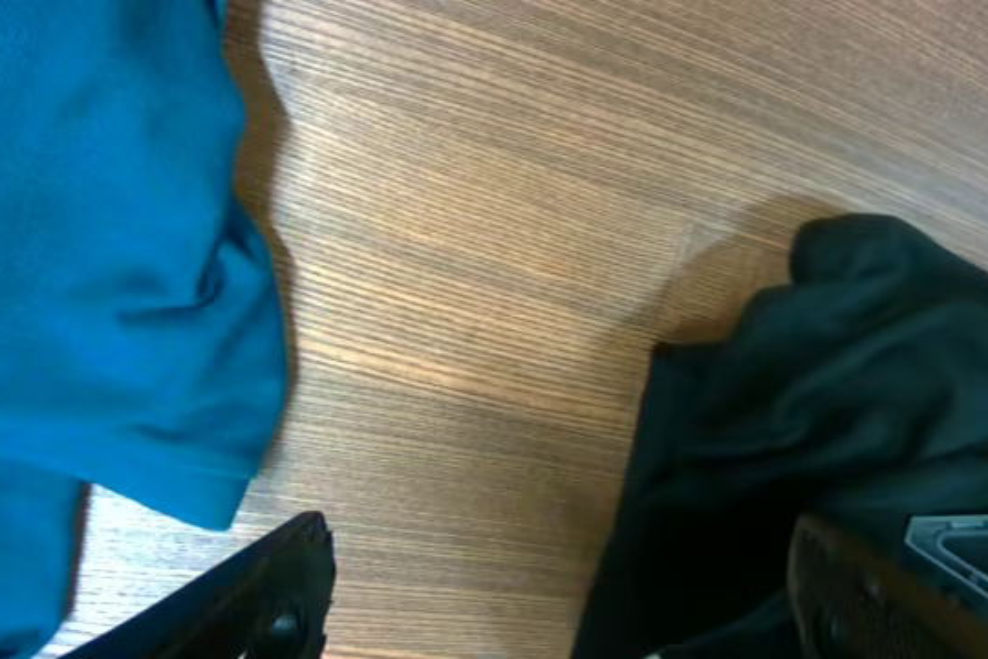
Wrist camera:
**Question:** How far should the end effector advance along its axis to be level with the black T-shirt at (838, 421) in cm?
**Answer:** 13.3 cm.

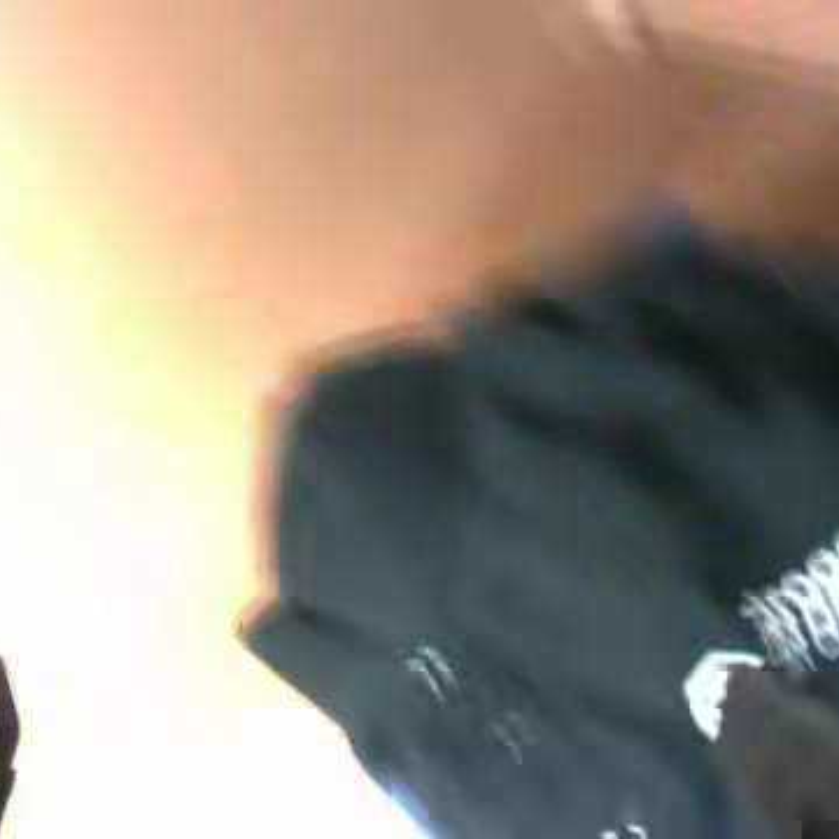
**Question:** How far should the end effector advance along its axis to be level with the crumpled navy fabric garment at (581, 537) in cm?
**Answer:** 12.4 cm.

